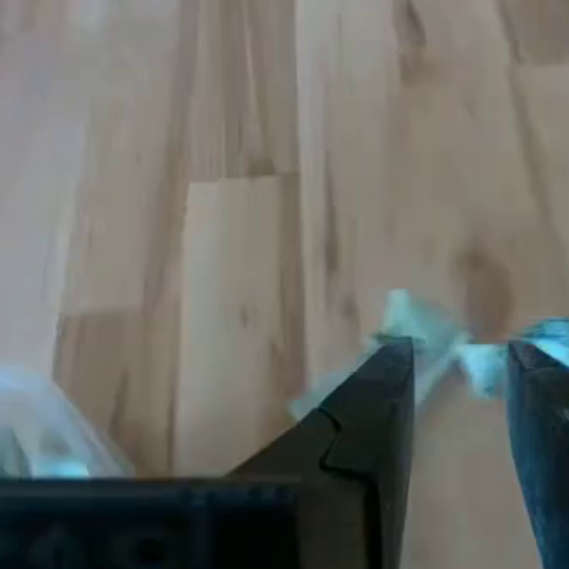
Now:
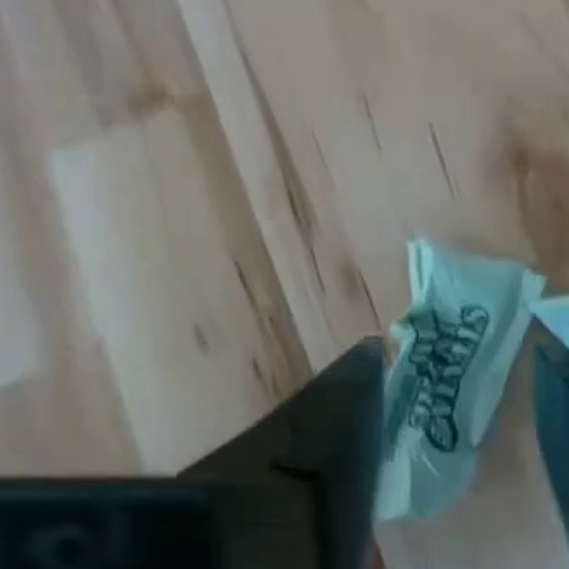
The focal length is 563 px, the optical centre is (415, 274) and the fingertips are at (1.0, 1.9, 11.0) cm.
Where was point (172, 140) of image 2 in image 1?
[267, 195]
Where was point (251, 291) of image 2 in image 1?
[284, 296]
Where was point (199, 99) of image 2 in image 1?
[292, 175]
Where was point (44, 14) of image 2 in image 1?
[217, 106]
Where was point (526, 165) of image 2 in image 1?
[478, 267]
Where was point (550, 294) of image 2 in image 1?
[472, 342]
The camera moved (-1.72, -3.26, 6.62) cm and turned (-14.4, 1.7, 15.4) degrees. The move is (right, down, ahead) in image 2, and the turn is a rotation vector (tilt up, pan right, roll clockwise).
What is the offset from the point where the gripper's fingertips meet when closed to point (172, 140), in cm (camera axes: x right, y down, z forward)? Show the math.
In image 1: (267, 195)
Lens distortion: small
Corrected for the turn = (267, 195) rotated by (14.4, -1.7, -15.4) degrees = (203, 92)
Shift in y = 92 - 140 = -48 px
Pixels from centre = 92 - 274 = -182 px
Depth = (focal length * move down - pixels from centre * move ahead) / shift = (563 * (-3.26) - (-182) * 6.62) / (-48) = (-1835.38 - (-1204.84)) / (-48) = -630.54 / (-48) = 13.1 cm
Right of the camera = (x - centre x) * depth / focal length = (172 - 415) * 13.1 / 563 = -5.7 cm
Down from the camera = (y - centre y) * depth / focal length = (140 - 274) * 13.1 / 563 = -3.1 cm
From the fingertips = (right, down, depth) - fingertips = (-5.7, -3.1, 13.1) - (1.0, 1.9, 11.0) = (-6.7, -5.0, 2.1) cm
Between the fingers? no
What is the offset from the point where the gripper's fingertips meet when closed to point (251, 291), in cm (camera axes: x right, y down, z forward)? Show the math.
In image 1: (284, 296)
Lens distortion: small
Corrected for the turn = (284, 296) rotated by (14.4, -1.7, -15.4) degrees = (256, 192)
Shift in y = 192 - 291 = -99 px
Pixels from centre = 192 - 274 = -82 px
Depth = (focal length * move down - pixels from centre * move ahead) / shift = (563 * (-3.26) - (-82) * 6.62) / (-99) = (-1835.38 - (-542.84)) / (-99) = -1292.54 / (-99) = 13.1 cm
Right of the camera = (x - centre x) * depth / focal length = (251 - 415) * 13.1 / 563 = -3.8 cm
Down from the camera = (y - centre y) * depth / focal length = (291 - 274) * 13.1 / 563 = 0.4 cm
From the fingertips = (right, down, depth) - fingertips = (-3.8, 0.4, 13.1) - (1.0, 1.9, 11.0) = (-4.8, -1.5, 2.1) cm
Between the fingers? no
